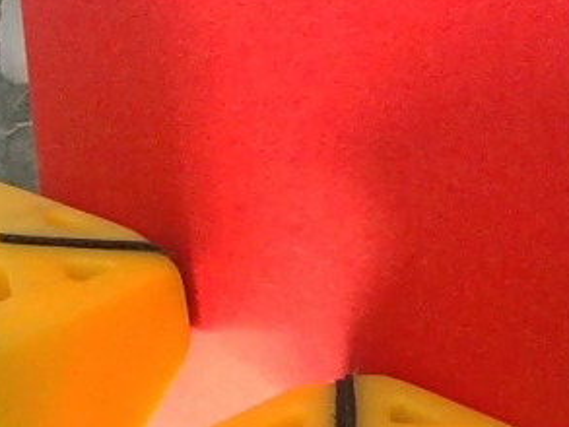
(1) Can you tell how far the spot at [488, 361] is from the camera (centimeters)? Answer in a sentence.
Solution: The spot at [488, 361] sits 8.3 cm from the camera.
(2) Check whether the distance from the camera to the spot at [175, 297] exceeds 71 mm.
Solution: Yes
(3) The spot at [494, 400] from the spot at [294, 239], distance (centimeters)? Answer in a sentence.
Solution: The straight-line distance between the spot at [494, 400] and the spot at [294, 239] is 2.9 cm.
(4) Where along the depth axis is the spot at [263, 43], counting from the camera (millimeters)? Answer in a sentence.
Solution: In this image, the depth of the spot at [263, 43] is roughly 83 mm.
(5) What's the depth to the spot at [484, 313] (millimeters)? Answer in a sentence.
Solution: The camera is separated from the spot at [484, 313] by 81 mm.
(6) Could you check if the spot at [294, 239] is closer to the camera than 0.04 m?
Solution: No
